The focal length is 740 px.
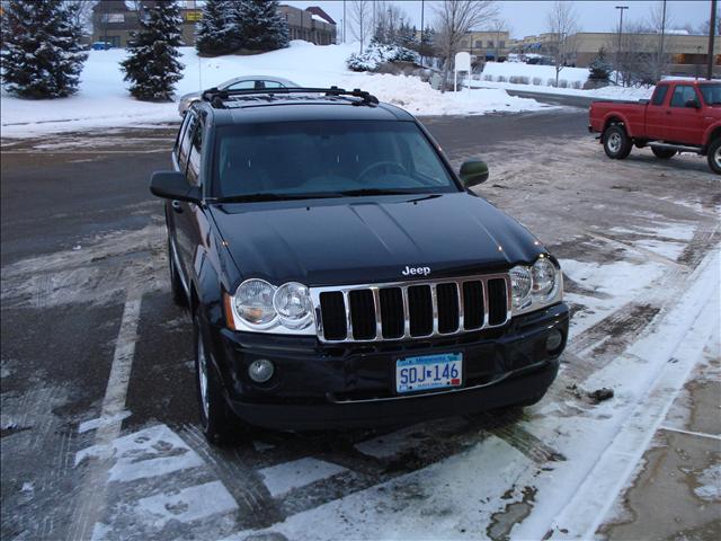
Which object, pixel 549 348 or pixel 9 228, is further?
pixel 9 228

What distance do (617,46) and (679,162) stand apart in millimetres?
38027

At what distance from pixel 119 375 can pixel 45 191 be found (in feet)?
27.3

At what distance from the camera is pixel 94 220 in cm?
1025

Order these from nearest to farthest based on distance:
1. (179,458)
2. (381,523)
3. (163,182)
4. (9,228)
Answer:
1. (381,523)
2. (179,458)
3. (163,182)
4. (9,228)

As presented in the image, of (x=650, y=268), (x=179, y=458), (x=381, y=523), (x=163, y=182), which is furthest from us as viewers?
(x=650, y=268)

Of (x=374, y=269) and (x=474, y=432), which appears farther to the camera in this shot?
(x=474, y=432)

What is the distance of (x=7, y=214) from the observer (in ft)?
34.6

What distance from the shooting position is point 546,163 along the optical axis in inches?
610

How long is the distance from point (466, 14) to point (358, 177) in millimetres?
38610

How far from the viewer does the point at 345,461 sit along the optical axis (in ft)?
12.8

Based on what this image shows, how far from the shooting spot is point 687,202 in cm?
1140

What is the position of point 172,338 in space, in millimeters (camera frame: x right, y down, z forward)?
(-1489, 541, 5871)

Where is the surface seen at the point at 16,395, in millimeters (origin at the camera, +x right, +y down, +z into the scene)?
(-2326, 841, 5000)

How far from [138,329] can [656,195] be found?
8976 millimetres

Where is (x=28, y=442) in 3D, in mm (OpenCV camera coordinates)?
(-1959, 1014, 4367)

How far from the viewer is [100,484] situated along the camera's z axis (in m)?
3.79

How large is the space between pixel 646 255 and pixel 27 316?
6.25 metres

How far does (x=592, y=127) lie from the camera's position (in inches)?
683

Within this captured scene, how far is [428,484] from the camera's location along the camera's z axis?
3.64 meters

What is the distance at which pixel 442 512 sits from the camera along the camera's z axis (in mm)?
3406

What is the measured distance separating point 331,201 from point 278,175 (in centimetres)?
48
